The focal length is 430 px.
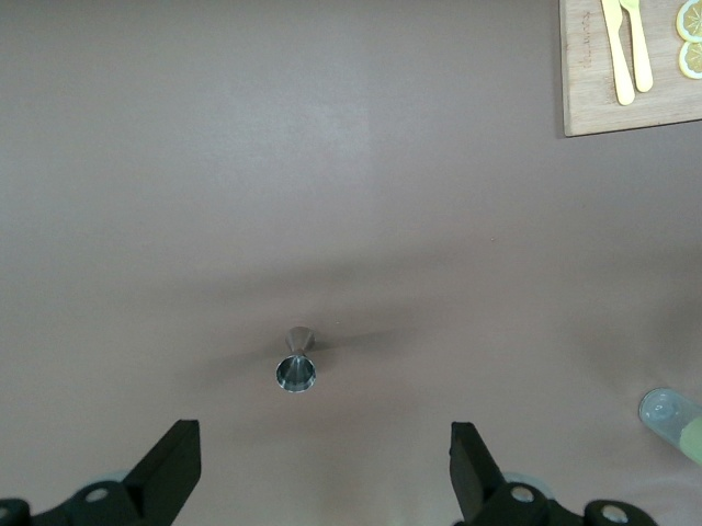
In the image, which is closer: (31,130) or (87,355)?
(31,130)

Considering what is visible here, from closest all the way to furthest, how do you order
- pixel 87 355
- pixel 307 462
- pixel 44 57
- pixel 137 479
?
pixel 137 479, pixel 44 57, pixel 87 355, pixel 307 462

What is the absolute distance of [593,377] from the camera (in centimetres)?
66.9

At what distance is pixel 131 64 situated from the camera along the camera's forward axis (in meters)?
0.526

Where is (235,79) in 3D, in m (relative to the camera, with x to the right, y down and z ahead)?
(-0.153, -0.241, 0.540)

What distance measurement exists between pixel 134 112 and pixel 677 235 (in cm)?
78.5

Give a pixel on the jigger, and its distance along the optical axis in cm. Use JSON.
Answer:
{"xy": [296, 367], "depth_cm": 53.2}

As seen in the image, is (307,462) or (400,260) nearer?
(400,260)

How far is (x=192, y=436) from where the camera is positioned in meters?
0.142

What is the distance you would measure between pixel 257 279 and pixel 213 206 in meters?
0.116

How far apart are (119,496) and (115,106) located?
561 mm

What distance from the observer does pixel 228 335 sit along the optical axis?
606mm

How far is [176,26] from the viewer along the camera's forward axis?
1.714ft

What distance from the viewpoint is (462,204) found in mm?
597

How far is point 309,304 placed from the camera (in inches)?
23.92

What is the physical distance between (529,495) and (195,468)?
131 millimetres

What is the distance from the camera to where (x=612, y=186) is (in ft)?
1.999

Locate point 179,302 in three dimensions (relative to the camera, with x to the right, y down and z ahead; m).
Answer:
(-0.244, 0.049, 0.591)
